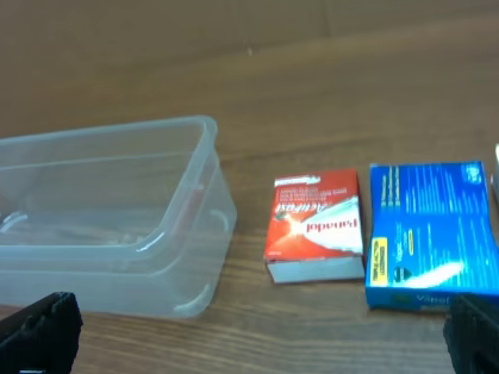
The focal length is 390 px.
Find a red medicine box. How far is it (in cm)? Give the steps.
Position in the image: (315, 245)
Endpoints: (270, 229), (360, 223)
Size in pixels = √((360 - 270)² + (229 - 223)²) = 90 px
Actual size ≈ 6.7 cm
Depth = focal length × actual size / size in pixels = 390 × 6.7 / 90 = 29.0 cm
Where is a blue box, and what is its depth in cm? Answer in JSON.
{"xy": [434, 257], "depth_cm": 24.1}
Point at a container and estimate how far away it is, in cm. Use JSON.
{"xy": [85, 211], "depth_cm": 42.7}
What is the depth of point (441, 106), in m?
0.396
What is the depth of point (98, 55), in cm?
72.1
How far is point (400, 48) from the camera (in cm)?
50.4
